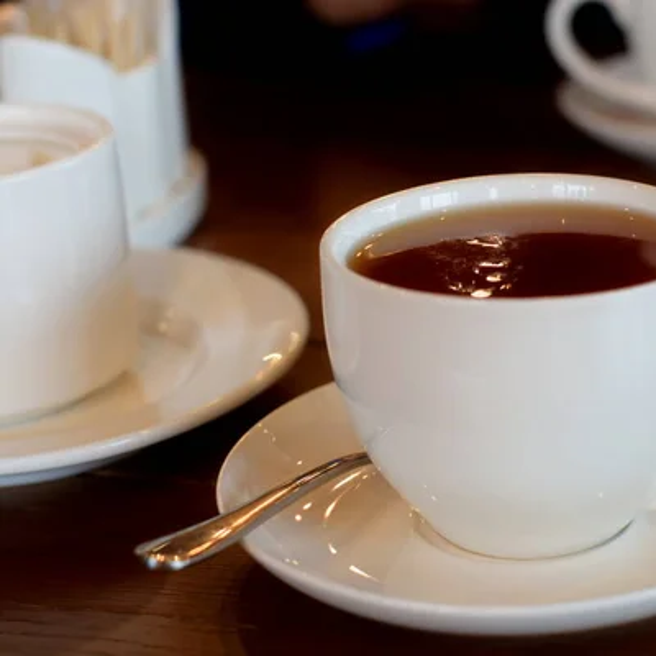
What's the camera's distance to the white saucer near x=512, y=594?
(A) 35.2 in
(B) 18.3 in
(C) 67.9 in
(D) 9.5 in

B

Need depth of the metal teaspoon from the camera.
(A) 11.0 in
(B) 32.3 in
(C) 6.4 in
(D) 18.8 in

D

